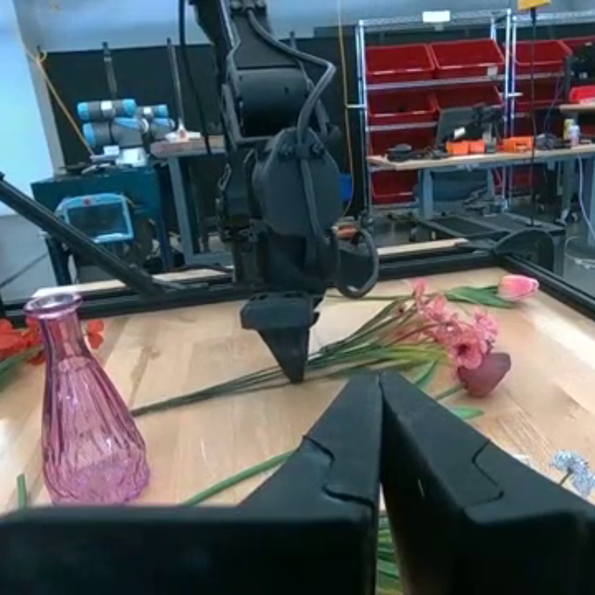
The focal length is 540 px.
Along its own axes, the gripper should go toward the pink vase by 0.171 m left and 0.185 m down.
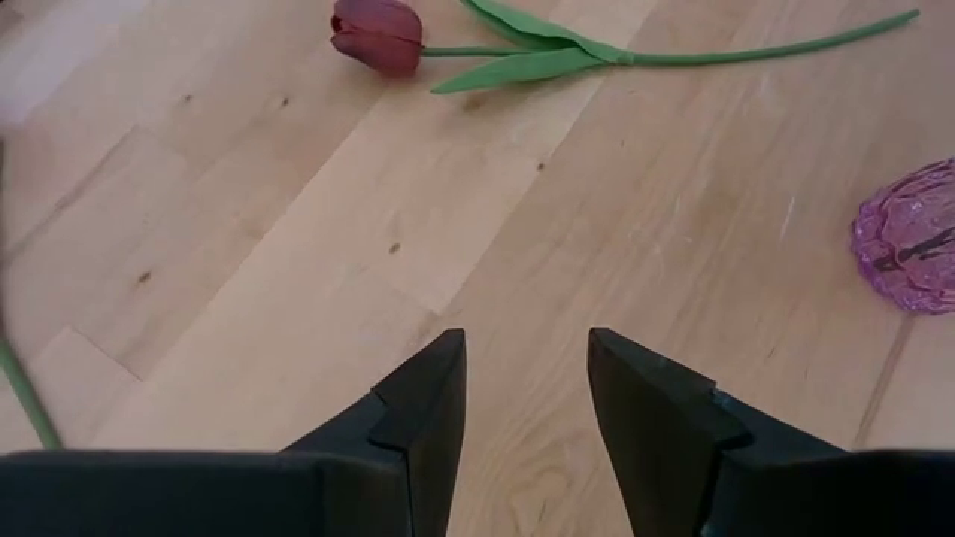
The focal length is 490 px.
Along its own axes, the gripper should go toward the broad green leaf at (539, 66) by 0.020 m right and 0.072 m up.
